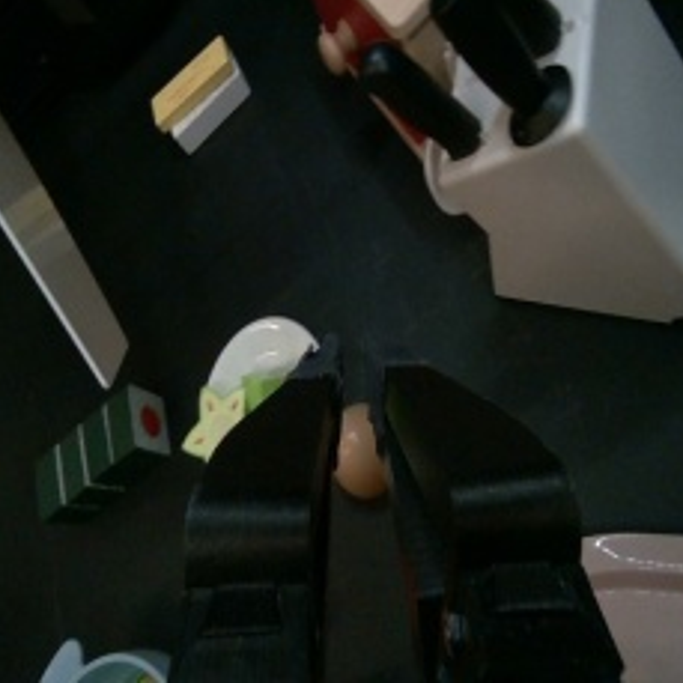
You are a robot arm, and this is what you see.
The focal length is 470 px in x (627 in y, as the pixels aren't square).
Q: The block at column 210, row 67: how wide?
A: Approximately 3.0cm.
